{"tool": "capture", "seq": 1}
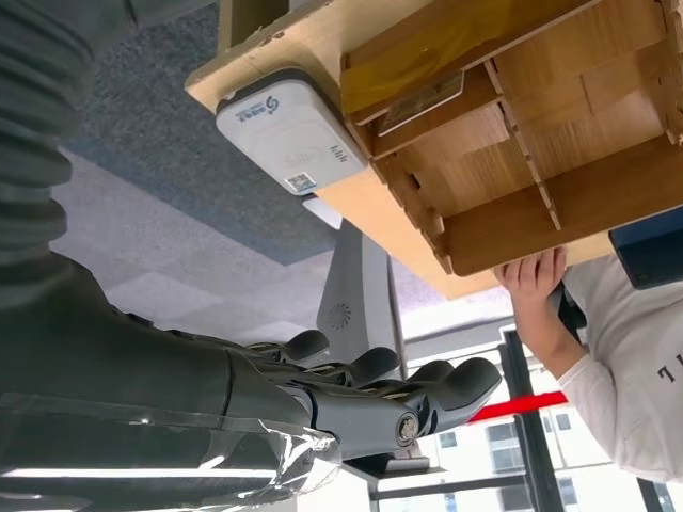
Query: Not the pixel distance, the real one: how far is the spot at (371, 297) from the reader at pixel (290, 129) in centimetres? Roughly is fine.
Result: approx. 127 centimetres
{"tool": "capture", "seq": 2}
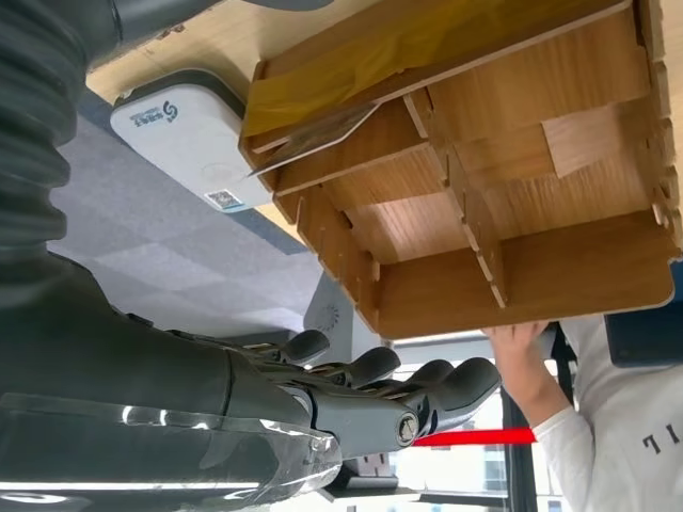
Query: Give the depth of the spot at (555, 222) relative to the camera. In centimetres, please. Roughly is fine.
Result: approx. 29 centimetres
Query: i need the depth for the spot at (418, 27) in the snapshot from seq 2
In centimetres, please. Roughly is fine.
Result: approx. 22 centimetres
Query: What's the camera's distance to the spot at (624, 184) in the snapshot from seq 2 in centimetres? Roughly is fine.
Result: approx. 26 centimetres
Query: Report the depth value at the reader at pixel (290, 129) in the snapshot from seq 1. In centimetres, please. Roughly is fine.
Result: approx. 37 centimetres
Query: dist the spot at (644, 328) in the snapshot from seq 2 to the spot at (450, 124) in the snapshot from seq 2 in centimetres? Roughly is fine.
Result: approx. 38 centimetres
